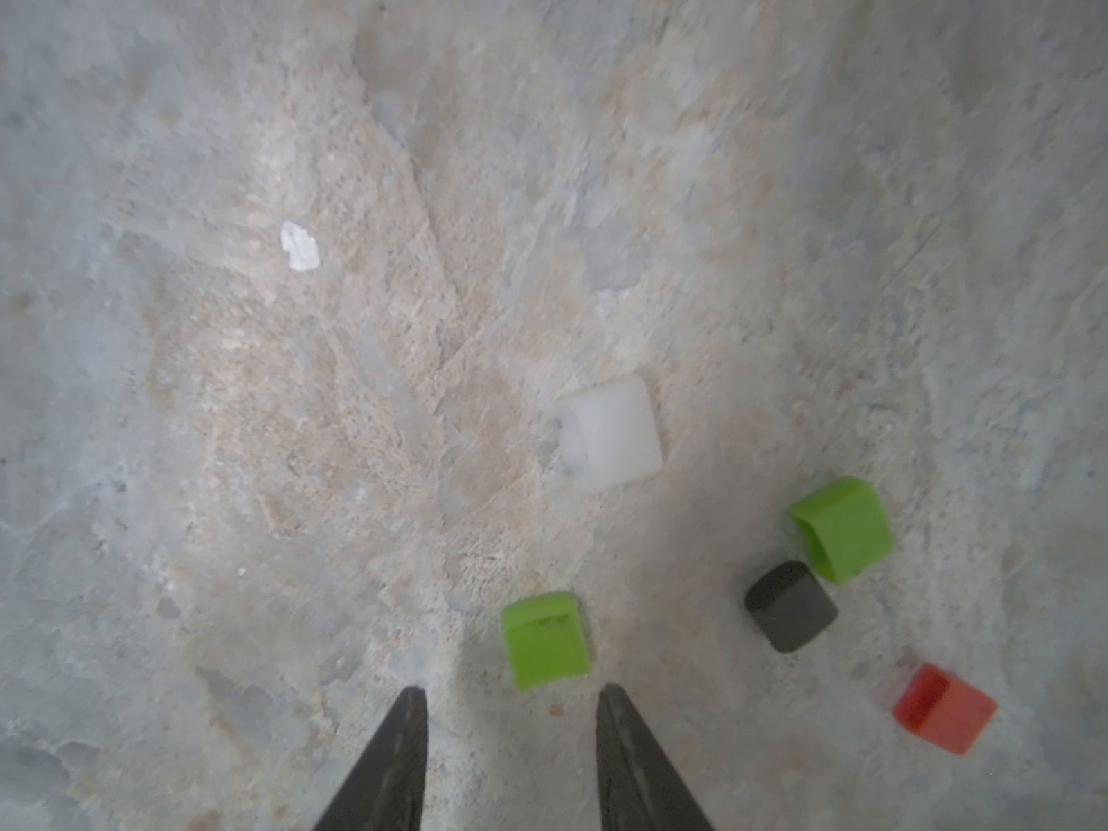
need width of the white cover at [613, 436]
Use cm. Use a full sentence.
The white cover at [613, 436] measures 2.4 cm across.
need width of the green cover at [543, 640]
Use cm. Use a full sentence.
The green cover at [543, 640] measures 1.8 cm across.
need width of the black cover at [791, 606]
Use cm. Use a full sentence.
The black cover at [791, 606] measures 1.7 cm across.
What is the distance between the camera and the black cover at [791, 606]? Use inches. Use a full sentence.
In this image, the depth of the black cover at [791, 606] is roughly 4.4 in.
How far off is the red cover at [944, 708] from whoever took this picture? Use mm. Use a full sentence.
The red cover at [944, 708] lies at roughly 121 mm from the camera.
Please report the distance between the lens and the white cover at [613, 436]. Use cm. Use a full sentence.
The distance from the camera to the white cover at [613, 436] is 10.3 cm.
